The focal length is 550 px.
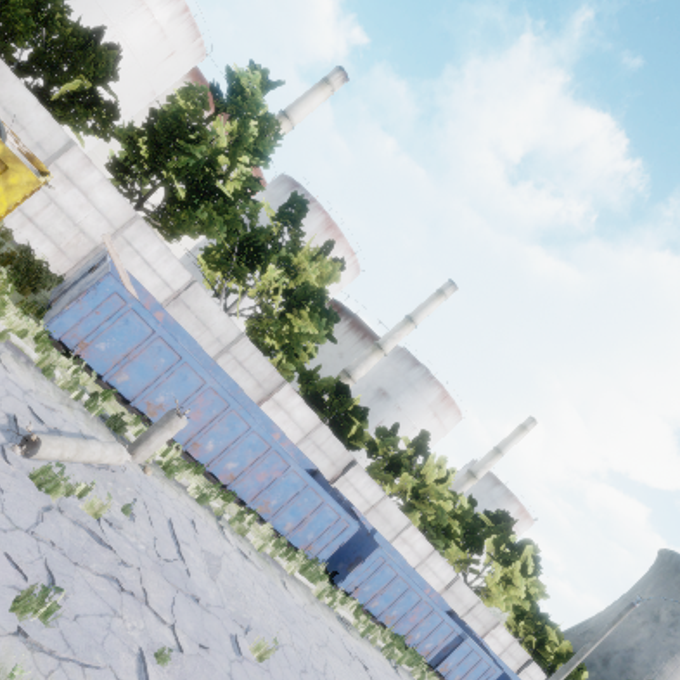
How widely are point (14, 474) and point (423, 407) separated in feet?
196

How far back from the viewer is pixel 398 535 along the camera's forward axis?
29302 millimetres

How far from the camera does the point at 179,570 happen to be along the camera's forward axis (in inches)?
383

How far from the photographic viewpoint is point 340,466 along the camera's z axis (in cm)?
2662

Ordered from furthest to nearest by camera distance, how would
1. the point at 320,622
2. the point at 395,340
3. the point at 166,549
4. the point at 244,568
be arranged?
1. the point at 395,340
2. the point at 320,622
3. the point at 244,568
4. the point at 166,549

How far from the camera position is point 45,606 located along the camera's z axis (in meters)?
5.89

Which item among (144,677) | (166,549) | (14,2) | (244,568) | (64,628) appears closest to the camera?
(64,628)

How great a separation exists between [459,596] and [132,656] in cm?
3004

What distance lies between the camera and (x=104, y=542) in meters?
8.20

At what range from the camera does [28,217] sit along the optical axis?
1908 cm

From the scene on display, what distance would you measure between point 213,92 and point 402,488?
73.2 feet

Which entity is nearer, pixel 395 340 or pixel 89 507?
pixel 89 507

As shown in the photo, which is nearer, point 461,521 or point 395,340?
point 461,521

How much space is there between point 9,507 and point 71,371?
22.3 ft

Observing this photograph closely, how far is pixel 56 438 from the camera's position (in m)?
8.90

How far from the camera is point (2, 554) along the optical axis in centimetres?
615

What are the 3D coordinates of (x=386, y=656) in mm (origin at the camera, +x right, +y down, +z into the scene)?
(1617, 11008, 18132)

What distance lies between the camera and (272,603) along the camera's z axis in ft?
41.9

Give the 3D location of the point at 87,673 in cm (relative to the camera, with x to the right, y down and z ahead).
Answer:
(-279, 371, 584)

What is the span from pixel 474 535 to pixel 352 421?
662 inches

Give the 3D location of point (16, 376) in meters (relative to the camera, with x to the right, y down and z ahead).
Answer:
(-6.11, 0.74, 10.57)

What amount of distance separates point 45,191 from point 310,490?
520 inches
